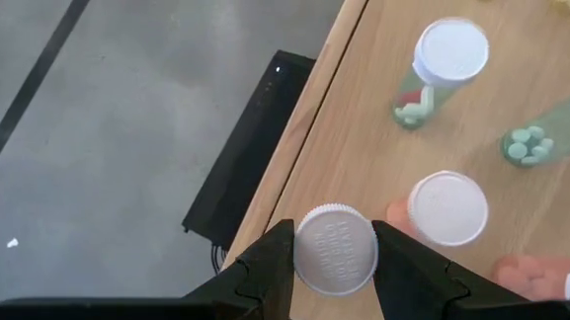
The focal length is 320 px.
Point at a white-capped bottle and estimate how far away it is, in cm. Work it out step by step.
Pixel: (335, 249)
Edge pixels: (335, 203), (335, 295)
Size in pixels = 295 - 203 = 92 px
Physical size ≈ 2.8 cm
Distance from the camera = focal length * physical size / size in pixels = 320 * 2.8 / 92 = 9.7 cm
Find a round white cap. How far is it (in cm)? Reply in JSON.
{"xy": [303, 260], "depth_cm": 9.6}
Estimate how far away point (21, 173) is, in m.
1.194
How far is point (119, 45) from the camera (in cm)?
125.5
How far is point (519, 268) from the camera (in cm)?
15.3
